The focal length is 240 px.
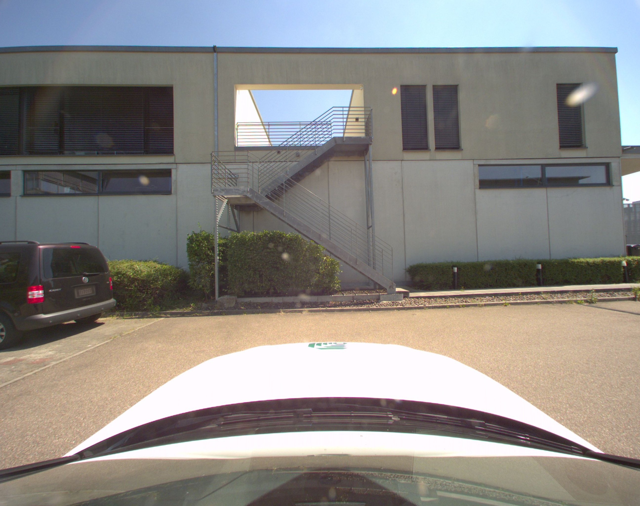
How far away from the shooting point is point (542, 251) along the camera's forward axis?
9422 millimetres

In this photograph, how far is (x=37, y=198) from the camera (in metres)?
8.87

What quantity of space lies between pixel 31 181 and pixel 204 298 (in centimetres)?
880

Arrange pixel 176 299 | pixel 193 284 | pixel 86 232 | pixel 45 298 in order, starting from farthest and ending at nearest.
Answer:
1. pixel 86 232
2. pixel 193 284
3. pixel 176 299
4. pixel 45 298

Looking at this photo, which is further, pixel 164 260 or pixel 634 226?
pixel 634 226

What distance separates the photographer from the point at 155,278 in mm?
6551

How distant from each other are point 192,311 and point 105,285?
1.89 m

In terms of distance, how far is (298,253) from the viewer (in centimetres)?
703

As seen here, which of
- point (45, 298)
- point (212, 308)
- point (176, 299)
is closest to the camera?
point (45, 298)

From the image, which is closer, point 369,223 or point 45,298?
point 45,298

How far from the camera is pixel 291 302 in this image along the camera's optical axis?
686cm

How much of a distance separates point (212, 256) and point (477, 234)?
958cm

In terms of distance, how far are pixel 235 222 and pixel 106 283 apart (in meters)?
4.43

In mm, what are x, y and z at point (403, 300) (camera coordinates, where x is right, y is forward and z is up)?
(2248, 6816, -1371)

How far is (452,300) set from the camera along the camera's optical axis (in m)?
6.77

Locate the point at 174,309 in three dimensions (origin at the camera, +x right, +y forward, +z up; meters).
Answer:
(-4.02, 6.41, -1.54)

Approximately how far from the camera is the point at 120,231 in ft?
29.3

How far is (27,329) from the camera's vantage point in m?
4.16

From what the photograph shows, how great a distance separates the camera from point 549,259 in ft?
27.7

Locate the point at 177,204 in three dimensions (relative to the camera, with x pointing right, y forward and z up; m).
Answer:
(-5.55, 9.02, 1.74)

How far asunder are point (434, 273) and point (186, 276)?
8290mm

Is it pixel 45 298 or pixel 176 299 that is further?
pixel 176 299

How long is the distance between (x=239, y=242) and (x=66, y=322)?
3.65m
